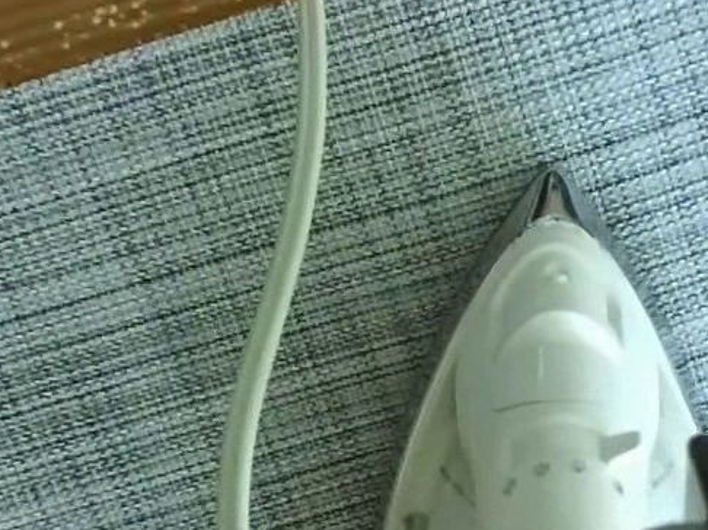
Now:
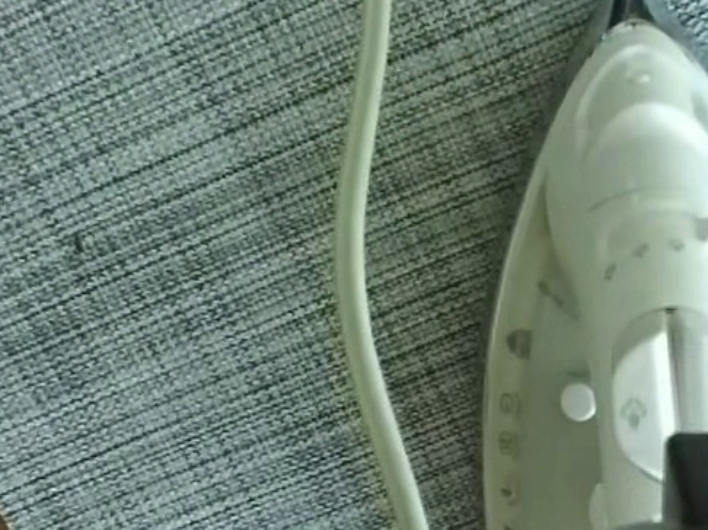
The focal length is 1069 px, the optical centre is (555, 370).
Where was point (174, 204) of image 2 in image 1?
[77, 348]
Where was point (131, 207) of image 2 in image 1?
[31, 346]
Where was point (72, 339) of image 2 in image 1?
out of view
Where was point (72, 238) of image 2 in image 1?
out of view
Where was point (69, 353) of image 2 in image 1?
out of view
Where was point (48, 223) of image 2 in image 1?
out of view
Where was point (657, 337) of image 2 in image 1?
out of view
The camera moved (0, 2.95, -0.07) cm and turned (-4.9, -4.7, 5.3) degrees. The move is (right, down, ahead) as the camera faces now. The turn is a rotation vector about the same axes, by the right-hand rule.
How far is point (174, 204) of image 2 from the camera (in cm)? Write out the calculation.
Same point in image 1: (77, 348)
Lens distortion: small
Corrected for the turn = (77, 348) rotated by (4.9, 4.7, -5.3) degrees = (173, 298)
Parallax in y = 298 - 204 = 94 px
Pixels from centre = 298 - 370 = -72 px
Depth = (focal length × move down - pixels from centre × move ahead) / parallax = (1069 × 2.95 - (-72) × (-0.07)) / 94 = (3153.55 - 5.04) / 94 = 3148.51 / 94 = 33.5 cm
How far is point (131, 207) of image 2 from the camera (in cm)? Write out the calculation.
Same point in image 1: (31, 346)
Lens distortion: small
Corrected for the turn = (31, 346) rotated by (4.9, 4.7, -5.3) degrees = (130, 300)
Parallax in y = 300 - 207 = 93 px
Pixels from centre = 300 - 370 = -70 px
Depth = (focal length × move down - pixels from centre × move ahead) / parallax = (1069 × 2.95 - (-70) × (-0.07)) / 93 = (3153.55 - 4.9) / 93 = 3148.65 / 93 = 33.9 cm
